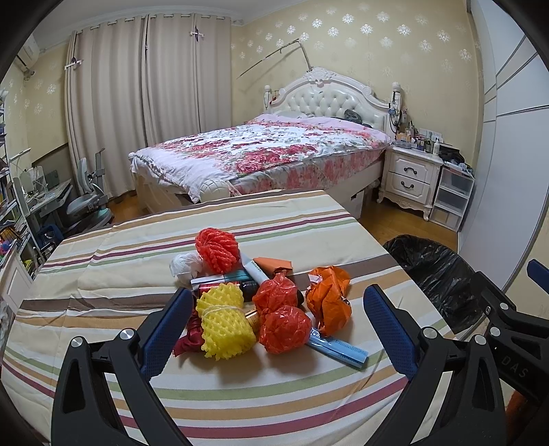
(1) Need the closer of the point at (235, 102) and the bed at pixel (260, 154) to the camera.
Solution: the bed at pixel (260, 154)
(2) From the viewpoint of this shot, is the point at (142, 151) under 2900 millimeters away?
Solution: yep
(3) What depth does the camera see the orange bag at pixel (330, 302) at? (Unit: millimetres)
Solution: 195 millimeters
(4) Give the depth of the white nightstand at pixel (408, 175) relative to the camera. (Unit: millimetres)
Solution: 1527 millimeters
